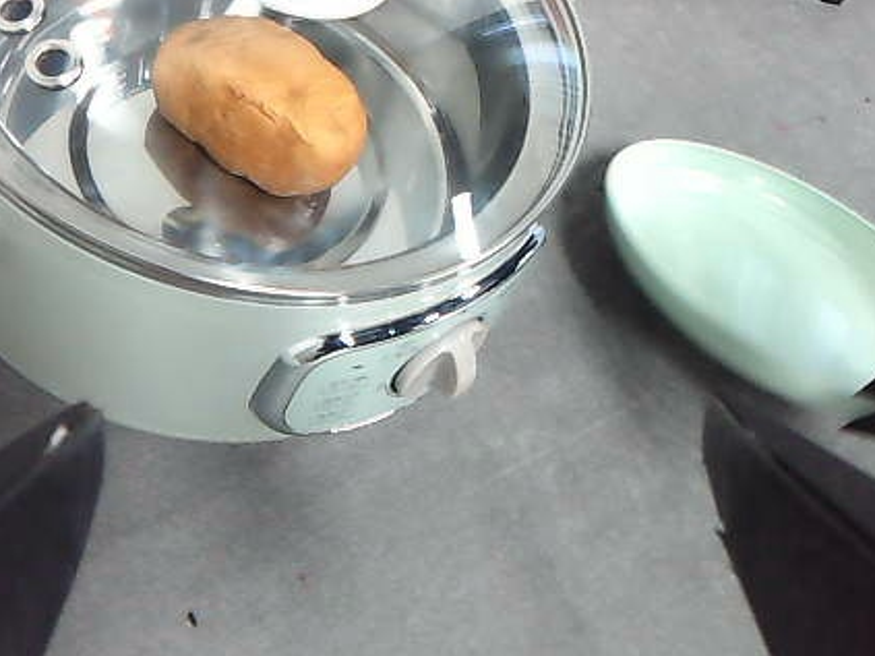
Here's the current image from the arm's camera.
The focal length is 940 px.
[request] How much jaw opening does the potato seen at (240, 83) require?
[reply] Maybe 0.061 m.
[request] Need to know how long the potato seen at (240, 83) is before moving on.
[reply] close to 0.090 m
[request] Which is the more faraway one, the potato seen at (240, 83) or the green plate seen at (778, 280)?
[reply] The green plate is the farther one.
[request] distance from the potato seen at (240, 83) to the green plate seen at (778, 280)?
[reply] Around 0.338 m, point to point.
